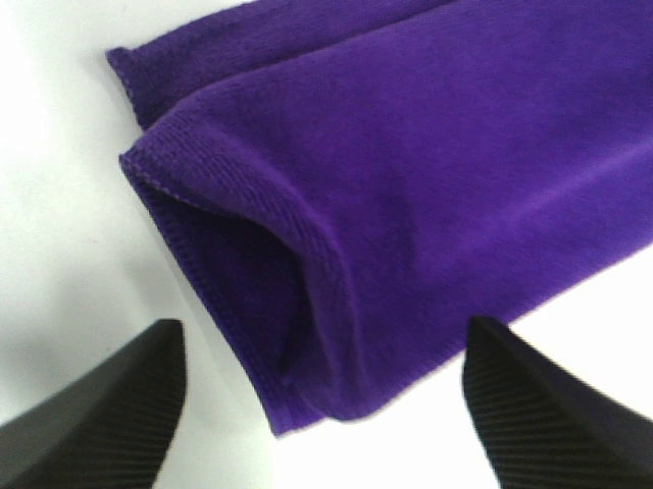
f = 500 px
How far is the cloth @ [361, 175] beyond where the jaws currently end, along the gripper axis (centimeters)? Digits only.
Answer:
4
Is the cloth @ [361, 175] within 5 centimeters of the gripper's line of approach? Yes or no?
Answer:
Yes
